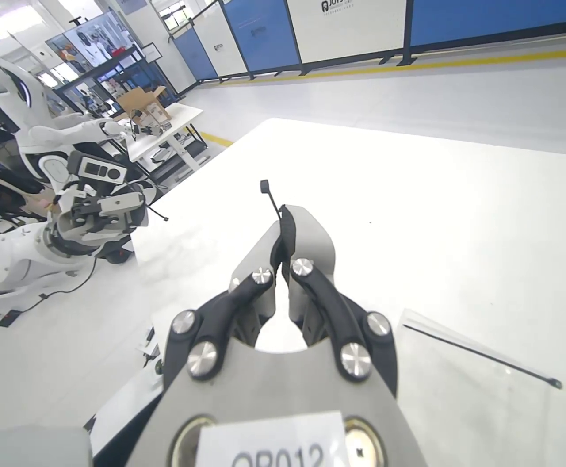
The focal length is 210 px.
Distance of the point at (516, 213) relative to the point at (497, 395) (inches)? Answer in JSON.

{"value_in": 7.9}

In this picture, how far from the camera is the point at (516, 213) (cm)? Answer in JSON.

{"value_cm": 24.2}

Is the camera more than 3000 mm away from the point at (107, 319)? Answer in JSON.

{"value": false}

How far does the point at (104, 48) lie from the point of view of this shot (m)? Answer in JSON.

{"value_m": 3.108}

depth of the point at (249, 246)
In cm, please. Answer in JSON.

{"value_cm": 36.5}

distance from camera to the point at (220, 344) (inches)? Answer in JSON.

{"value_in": 2.4}

